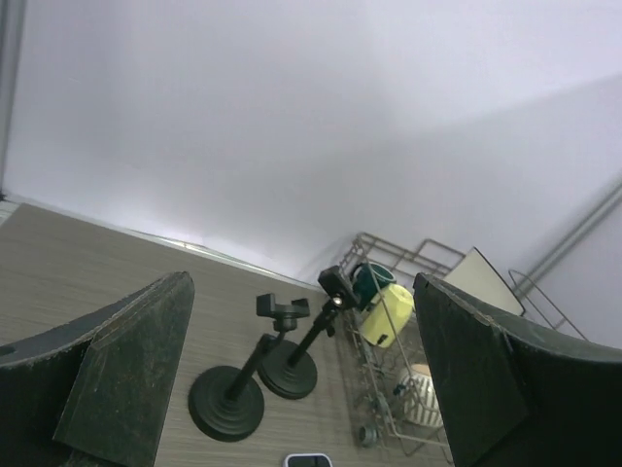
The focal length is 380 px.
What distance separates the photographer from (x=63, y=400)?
70 mm

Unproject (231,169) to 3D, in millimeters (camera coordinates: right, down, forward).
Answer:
(-155, -127, 738)

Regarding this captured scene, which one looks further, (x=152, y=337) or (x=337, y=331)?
(x=337, y=331)

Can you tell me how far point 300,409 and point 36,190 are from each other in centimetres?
61.7

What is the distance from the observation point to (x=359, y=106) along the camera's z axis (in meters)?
0.70

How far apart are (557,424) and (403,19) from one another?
0.69 m

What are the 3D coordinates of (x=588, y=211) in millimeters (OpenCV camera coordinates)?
(676, -59, 923)

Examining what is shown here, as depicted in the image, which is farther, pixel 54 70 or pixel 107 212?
pixel 107 212

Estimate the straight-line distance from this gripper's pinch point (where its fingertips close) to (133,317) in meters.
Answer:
0.07

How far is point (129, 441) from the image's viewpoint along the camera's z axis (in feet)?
0.32

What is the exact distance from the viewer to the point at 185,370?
55.9 centimetres

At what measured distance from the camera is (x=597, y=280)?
86.9 cm

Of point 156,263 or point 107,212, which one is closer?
point 156,263

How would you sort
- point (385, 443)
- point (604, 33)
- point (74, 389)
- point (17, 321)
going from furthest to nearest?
point (604, 33), point (385, 443), point (17, 321), point (74, 389)

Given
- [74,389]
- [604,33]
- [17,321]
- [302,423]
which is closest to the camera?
[74,389]

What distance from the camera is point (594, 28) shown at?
677 millimetres

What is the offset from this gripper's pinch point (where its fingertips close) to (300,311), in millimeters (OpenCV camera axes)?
(-10, 73, 308)

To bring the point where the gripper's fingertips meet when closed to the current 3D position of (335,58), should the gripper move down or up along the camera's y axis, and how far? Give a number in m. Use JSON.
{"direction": "up", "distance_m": 0.320}

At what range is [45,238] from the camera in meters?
0.62

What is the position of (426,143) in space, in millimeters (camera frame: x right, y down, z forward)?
(230, -185, 765)

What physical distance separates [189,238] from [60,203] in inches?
9.66

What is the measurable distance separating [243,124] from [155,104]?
0.15m

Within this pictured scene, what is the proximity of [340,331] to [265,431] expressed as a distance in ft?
0.99

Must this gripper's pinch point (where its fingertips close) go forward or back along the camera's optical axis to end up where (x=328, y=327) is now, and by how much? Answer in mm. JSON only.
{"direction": "forward", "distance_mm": 421}

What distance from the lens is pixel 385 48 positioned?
649 mm

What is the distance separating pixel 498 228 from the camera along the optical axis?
0.92m

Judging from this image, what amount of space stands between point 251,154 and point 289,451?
0.51m
